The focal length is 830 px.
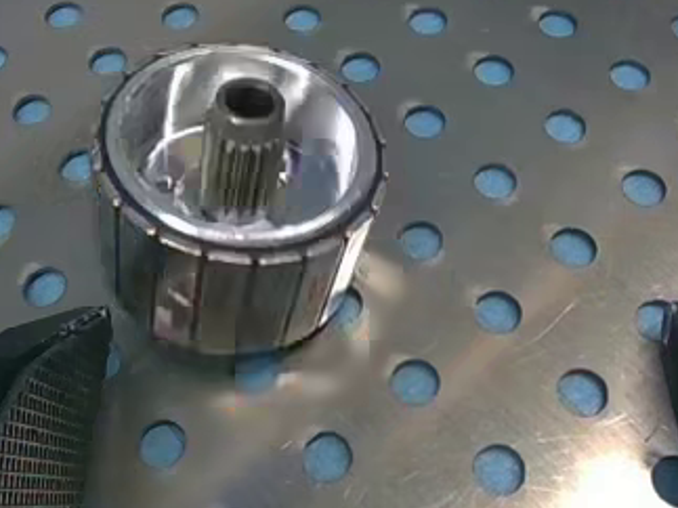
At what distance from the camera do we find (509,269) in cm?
11.7

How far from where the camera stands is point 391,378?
0.356ft

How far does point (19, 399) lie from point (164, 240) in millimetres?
24

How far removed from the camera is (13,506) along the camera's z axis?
0.235ft

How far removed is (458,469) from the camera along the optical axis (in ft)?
0.337

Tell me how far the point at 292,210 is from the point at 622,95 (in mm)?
68

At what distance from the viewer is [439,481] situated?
0.102 m

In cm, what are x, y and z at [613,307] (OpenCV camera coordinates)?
(3.7, 0.7, 11.5)

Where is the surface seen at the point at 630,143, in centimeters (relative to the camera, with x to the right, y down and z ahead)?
(4.5, -1.7, 13.0)

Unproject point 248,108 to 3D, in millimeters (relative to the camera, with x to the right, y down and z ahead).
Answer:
(-11, -17, 96)

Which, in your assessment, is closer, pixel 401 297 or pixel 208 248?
pixel 208 248

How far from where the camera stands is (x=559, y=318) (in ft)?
0.374

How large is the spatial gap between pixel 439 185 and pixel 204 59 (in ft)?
0.137

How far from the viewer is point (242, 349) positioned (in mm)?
100

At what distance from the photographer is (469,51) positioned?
0.455 feet

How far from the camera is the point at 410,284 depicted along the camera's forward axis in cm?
11.6

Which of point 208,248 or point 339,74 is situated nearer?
point 208,248

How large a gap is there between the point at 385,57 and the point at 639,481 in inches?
2.97

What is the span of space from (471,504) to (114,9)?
10.0 centimetres
